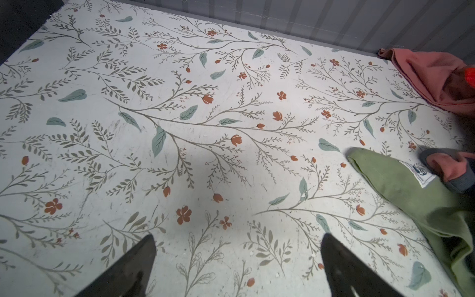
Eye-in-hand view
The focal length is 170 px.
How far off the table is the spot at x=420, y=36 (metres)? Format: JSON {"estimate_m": 0.029}
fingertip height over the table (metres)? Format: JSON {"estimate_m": 0.087}
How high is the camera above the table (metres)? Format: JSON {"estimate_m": 0.193}
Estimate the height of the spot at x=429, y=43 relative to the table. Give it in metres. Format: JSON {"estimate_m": 0.020}
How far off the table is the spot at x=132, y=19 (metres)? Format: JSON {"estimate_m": 0.000}
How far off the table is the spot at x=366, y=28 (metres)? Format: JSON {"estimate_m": 0.021}
